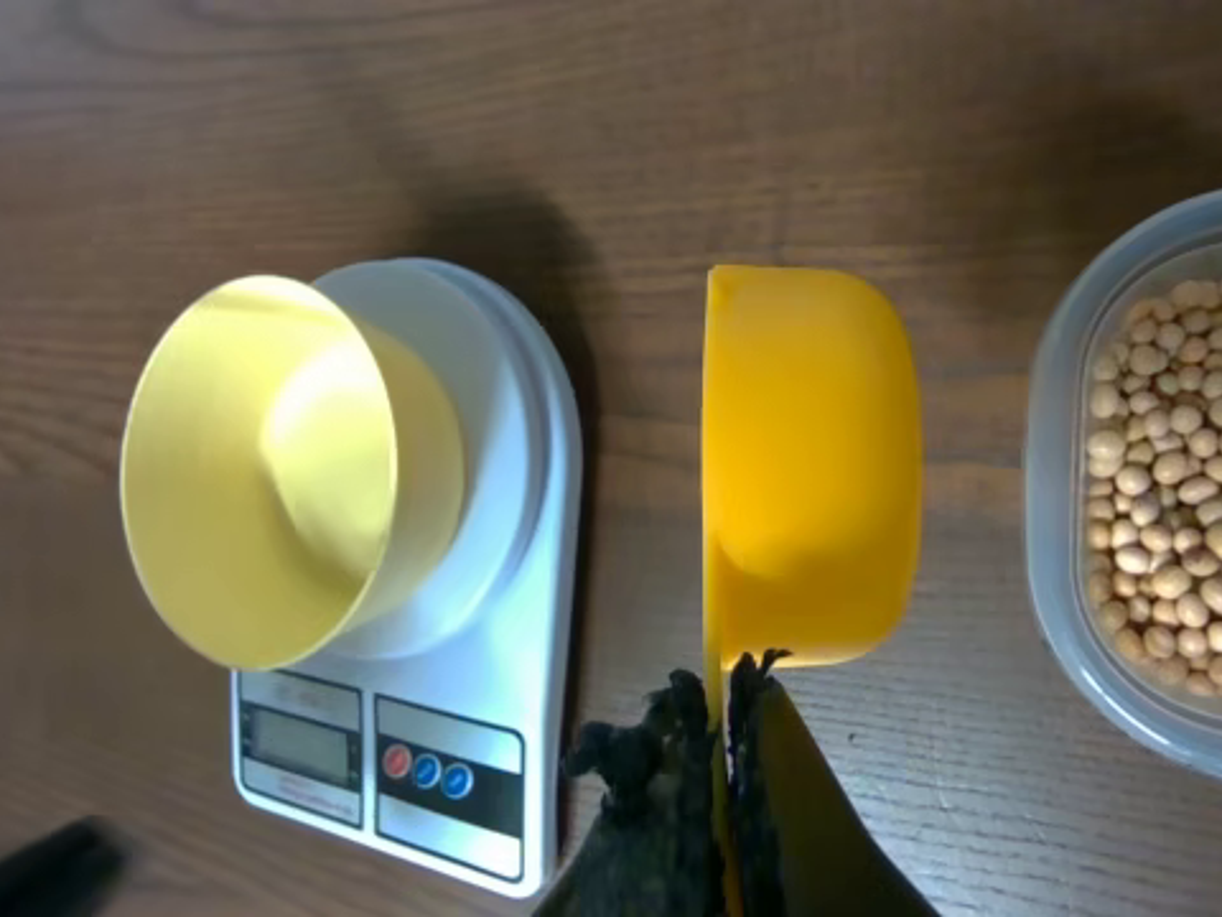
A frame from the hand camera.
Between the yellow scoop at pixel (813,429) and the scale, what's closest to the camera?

the yellow scoop

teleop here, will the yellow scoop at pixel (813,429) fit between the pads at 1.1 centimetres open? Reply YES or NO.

NO

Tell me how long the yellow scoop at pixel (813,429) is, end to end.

5.2 centimetres

